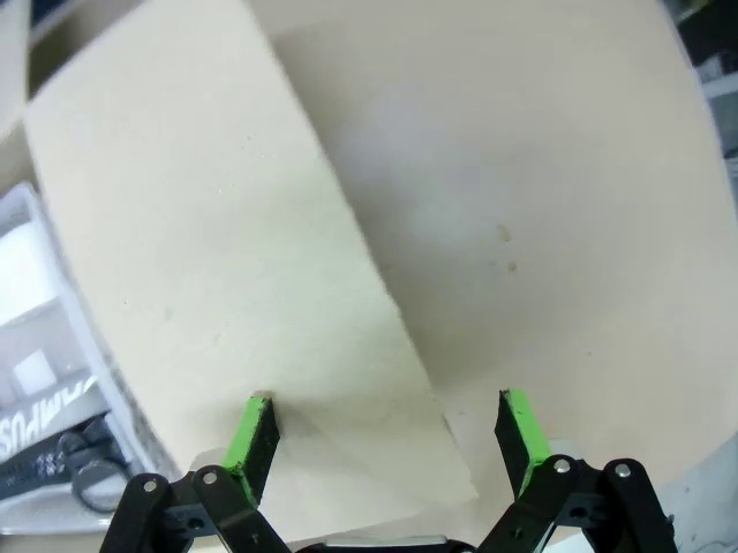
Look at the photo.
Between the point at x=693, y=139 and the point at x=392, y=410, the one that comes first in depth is the point at x=392, y=410.
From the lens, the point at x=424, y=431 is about 0.156 metres away.
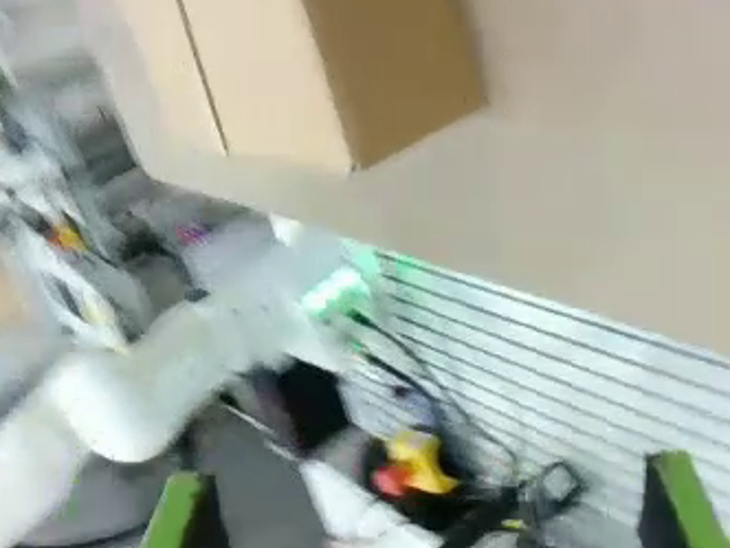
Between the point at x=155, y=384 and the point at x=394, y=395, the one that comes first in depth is the point at x=155, y=384.
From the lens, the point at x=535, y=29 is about 0.391 metres away.
